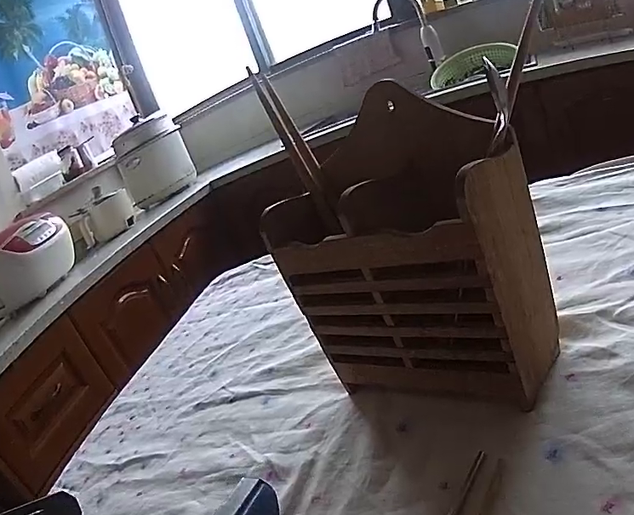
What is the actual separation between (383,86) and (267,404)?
242 mm

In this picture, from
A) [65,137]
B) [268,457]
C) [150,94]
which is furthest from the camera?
[150,94]

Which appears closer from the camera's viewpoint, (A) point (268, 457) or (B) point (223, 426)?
(A) point (268, 457)

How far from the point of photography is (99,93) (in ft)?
7.414

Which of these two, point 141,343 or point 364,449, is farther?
point 141,343

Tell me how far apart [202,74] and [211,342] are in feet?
6.985

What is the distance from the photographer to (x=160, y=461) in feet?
1.276

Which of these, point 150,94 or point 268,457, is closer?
point 268,457

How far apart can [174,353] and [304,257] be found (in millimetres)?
335

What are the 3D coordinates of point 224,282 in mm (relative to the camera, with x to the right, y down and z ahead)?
(-132, 31, 734)

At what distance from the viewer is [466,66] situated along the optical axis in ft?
5.157

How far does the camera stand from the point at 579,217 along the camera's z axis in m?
0.441

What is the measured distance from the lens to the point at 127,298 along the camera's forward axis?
1.327 m

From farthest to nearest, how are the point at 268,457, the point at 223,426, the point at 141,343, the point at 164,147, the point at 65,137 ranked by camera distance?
the point at 65,137
the point at 164,147
the point at 141,343
the point at 223,426
the point at 268,457

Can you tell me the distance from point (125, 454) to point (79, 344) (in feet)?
2.736

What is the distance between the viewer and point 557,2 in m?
1.423

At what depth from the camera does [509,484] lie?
0.221 meters

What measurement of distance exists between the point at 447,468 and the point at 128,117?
252.6 cm

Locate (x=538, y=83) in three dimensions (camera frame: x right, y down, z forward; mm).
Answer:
(541, -470, 1227)

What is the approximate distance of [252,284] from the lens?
0.668 meters

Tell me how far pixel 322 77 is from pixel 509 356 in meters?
1.911

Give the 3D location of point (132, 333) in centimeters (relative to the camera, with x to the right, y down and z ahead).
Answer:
(-49.3, 17.7, 131.1)

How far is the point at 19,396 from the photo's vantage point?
97.5 cm
